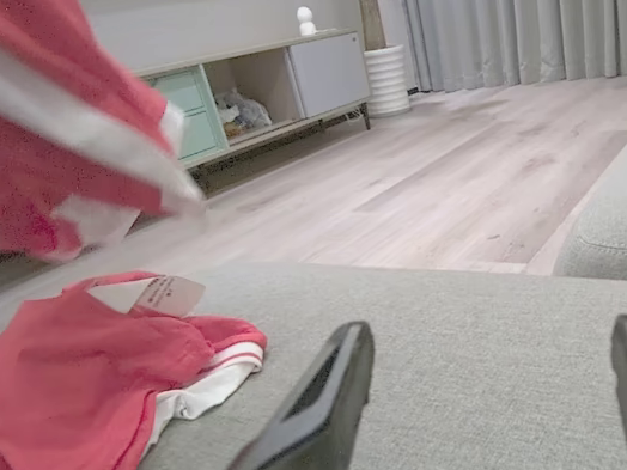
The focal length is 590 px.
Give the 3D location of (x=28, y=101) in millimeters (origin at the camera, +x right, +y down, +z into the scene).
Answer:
(-121, -58, 310)

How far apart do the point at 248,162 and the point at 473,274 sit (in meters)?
2.73

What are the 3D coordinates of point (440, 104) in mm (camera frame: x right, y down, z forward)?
(732, -765, 3476)

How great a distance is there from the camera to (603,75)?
330.2 centimetres

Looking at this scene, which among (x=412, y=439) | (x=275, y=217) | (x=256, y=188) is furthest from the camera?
(x=256, y=188)

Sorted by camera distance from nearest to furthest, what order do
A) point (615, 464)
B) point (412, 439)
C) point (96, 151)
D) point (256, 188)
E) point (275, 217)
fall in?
point (615, 464), point (412, 439), point (96, 151), point (275, 217), point (256, 188)

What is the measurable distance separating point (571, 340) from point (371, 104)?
323.0 centimetres

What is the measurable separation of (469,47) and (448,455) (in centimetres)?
389.6

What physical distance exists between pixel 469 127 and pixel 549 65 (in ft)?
3.86

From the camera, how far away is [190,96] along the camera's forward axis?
2439mm

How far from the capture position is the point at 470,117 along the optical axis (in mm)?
2960

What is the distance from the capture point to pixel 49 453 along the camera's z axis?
1.015ft

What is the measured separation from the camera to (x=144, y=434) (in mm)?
323

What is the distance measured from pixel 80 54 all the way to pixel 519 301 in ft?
0.88

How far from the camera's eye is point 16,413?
323 mm

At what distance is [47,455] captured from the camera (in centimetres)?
30.7

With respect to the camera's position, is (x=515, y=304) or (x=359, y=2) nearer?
(x=515, y=304)

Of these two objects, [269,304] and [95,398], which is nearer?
[95,398]

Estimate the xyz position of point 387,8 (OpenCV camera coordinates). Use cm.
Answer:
(46.2, -140.0, 382.9)

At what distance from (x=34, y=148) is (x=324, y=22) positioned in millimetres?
3326

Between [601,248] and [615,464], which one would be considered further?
[601,248]

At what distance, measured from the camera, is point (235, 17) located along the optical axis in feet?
9.93

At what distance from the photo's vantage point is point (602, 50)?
128.84 inches
